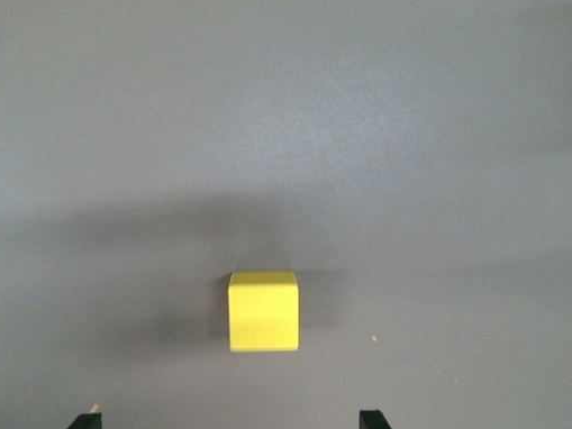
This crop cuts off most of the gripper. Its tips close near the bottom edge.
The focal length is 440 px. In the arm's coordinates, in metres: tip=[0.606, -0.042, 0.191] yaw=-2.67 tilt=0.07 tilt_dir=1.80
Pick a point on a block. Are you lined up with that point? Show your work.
Block: pixel (262, 311)
Going straight down, the gripper lands at: (246, 307)
Error right in the picture ≈ 0.012 m
Error up in the picture ≈ -0.003 m
Picture right, in the arm's axes = (cos(yaw), sin(yaw)) = (cos(-2.67), sin(-2.67)) = (-0.891, -0.454)
Picture up, in the arm's axes = (-sin(yaw), cos(yaw)) = (0.454, -0.891)
Move = error right × picture right + error up × picture up = 0.012 × (-0.891, -0.454) + (-0.003) × (0.454, -0.891) = (-0.012, -0.003) m
New position = tip + move = (0.606, -0.042) + (-0.012, -0.003) = (0.594, -0.045) m
Length of the move = √((-0.012)² + (-0.003)²) = 0.012 m
Lined up (within 0.02 m)? 0.012 < 0.02, so yes
